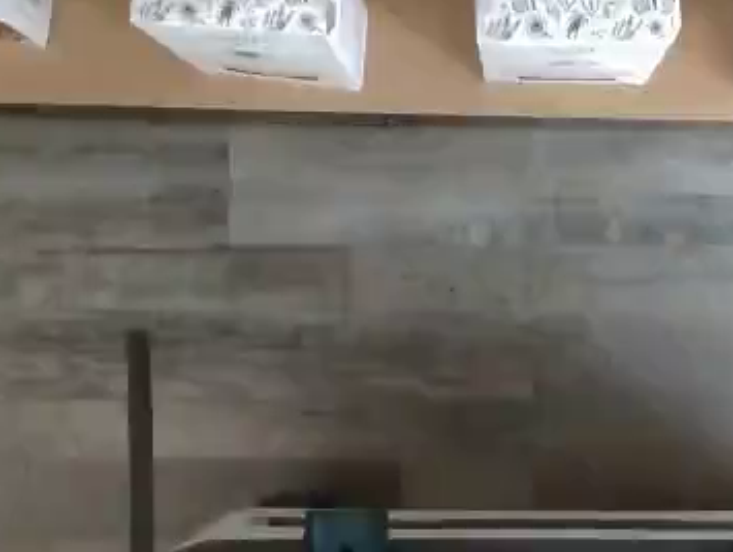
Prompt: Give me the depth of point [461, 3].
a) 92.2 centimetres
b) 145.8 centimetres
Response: a) 92.2 centimetres

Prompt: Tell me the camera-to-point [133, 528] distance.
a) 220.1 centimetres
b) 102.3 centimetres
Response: b) 102.3 centimetres

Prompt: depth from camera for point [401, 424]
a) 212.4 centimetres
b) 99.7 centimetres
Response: b) 99.7 centimetres

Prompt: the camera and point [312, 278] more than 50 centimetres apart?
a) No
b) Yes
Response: b) Yes

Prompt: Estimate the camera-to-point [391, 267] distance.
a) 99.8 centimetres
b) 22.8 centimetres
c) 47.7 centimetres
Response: a) 99.8 centimetres

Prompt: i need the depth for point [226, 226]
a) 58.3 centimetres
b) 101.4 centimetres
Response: b) 101.4 centimetres

